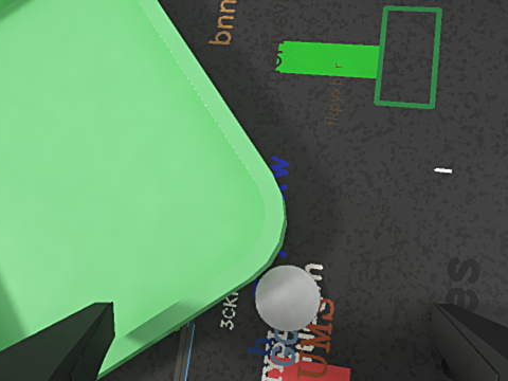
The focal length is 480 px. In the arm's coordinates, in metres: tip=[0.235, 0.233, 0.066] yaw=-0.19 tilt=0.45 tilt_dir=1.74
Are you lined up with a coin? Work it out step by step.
Coin: at (287, 297)
Spot straight below the gripper: (275, 318)
Gap right in the picture: about 0.003 m
Gap up in the picture: about 0.006 m
Picture right, in the arm's axes = (cos(yaw), sin(yaw)) = (cos(-0.19), sin(-0.19)) = (0.982, -0.189)
Picture up, in the arm's axes = (-sin(yaw), cos(yaw)) = (0.189, 0.982)
Move = gap right * picture right + gap up * picture up = 0.003 * (0.982, -0.189) + 0.006 * (0.189, 0.982) = (0.004, 0.005) m
Goal = tip + move = (0.235, 0.233) + (0.004, 0.005) = (0.239, 0.238) m
Distance to move = sqrt(0.004^2 + 0.005^2) = 0.006 m
Lined up (within 0.02 m)? 0.006 < 0.02, so yes
